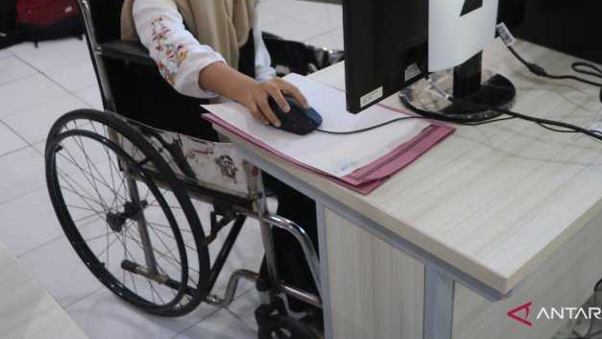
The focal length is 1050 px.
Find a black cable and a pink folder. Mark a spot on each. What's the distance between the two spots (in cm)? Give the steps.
Black cable: at (595, 136), depth ≈ 155.6 cm
Pink folder: at (368, 171), depth ≈ 147.4 cm
Gap across the image ≈ 33.8 cm
Depth gap = 155.6 - 147.4 = 8.2 cm
Distance = sqrt(gap across the image^2 + depth gap^2) = sqrt(33.8^2 + 8.2^2) = 34.8 cm
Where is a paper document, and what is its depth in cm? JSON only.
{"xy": [334, 120], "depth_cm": 159.9}
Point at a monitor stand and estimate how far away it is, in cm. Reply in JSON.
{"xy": [461, 91], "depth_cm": 166.4}
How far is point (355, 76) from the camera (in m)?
1.46
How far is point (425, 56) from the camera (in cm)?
153.7
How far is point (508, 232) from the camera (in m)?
1.37
